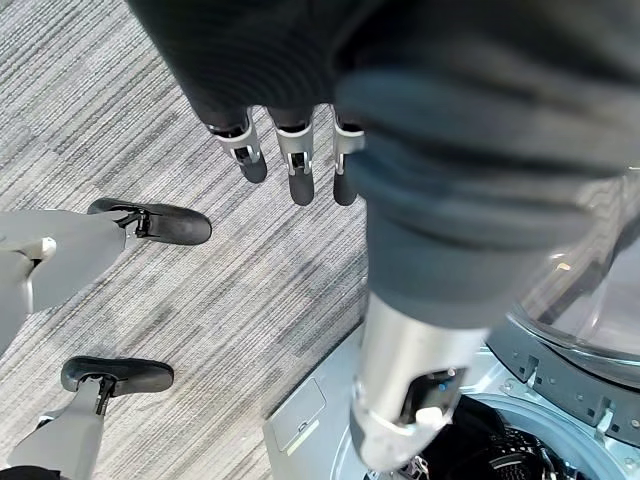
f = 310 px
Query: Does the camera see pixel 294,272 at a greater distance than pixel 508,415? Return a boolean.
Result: true
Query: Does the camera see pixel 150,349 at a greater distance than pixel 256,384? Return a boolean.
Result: false
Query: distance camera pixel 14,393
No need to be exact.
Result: ~53cm
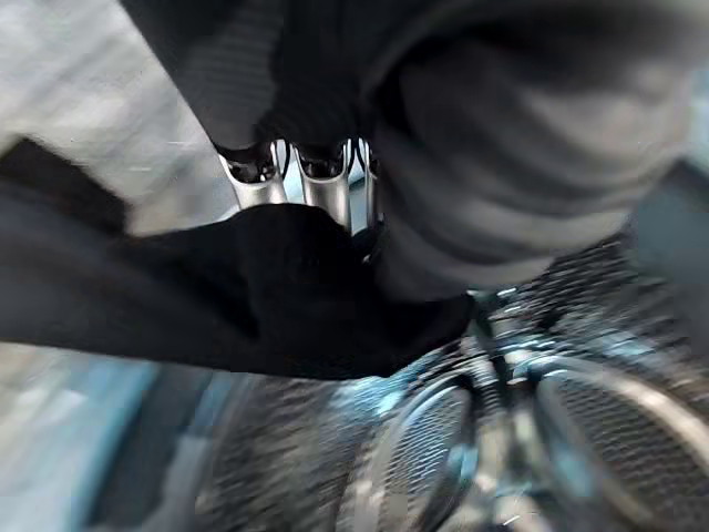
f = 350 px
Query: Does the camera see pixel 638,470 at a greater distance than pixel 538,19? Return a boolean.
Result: true
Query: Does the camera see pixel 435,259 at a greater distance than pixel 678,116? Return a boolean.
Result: true
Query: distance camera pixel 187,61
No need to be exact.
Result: ~6cm
